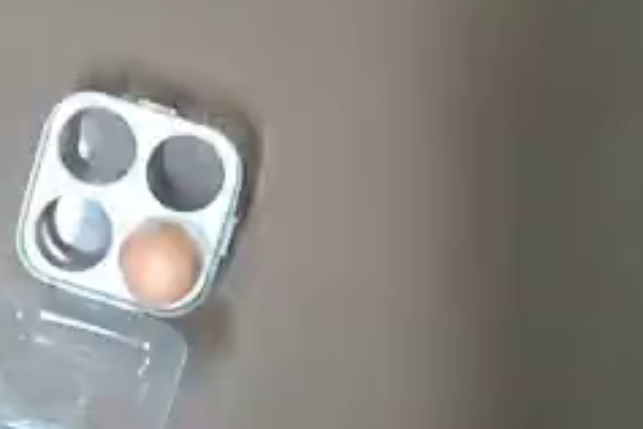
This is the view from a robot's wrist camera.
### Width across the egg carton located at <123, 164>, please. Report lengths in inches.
I'd say 4.3 inches.

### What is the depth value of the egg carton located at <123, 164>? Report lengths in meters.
I'd estimate 0.551 meters.

